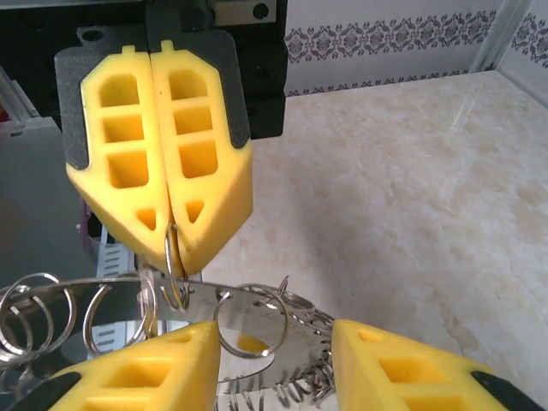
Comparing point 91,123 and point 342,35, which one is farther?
point 342,35

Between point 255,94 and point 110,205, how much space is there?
0.086m

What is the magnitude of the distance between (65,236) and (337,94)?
1.809 ft

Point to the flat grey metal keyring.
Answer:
[247,312]

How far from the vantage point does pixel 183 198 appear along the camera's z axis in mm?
89

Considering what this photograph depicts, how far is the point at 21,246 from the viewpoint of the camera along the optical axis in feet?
1.468

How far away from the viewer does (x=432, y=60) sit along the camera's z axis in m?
0.784

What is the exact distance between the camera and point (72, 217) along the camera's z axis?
0.479 meters

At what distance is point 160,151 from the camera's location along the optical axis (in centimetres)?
9.1

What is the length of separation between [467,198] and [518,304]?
171mm

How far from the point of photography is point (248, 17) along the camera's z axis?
125 millimetres

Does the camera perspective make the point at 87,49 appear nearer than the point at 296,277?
Yes

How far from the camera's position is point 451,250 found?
448 millimetres

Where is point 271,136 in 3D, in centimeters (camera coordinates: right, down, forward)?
(-0.1, -3.6, 16.6)

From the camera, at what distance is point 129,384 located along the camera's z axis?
0.232 ft

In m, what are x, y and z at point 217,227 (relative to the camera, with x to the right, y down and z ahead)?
(-0.016, 0.005, 0.093)

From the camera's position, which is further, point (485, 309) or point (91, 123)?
point (485, 309)

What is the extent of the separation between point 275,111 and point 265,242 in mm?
316
